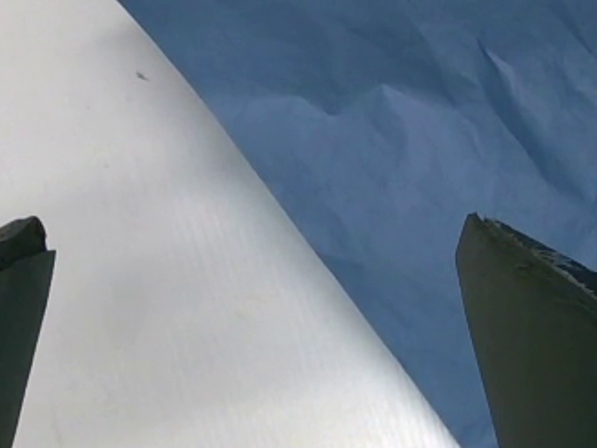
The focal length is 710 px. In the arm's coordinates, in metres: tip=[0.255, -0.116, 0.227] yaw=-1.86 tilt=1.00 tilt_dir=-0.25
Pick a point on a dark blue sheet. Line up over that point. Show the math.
Dark blue sheet: pixel (534, 15)
Spot straight below the gripper: (285, 233)
Offset right in the picture ≈ 0.125 m
Offset up in the picture ≈ 0.107 m
Picture right, in the arm's axes = (cos(yaw), sin(yaw)) = (cos(-1.86), sin(-1.86)) = (-0.285, -0.958)
Picture up, in the arm's axes = (-sin(yaw), cos(yaw)) = (0.958, -0.285)
Move = offset right × picture right + offset up × picture up = 0.125 × (-0.285, -0.958) + 0.107 × (0.958, -0.285) = (0.067, -0.150) m
Target = tip + move = (0.255, -0.116) + (0.067, -0.150) = (0.322, -0.266) m
Distance to move = √(0.067² + (-0.150)²) = 0.164 m
Lined up before the move (within 0.02 m)? 0.164 ≥ 0.02, so no
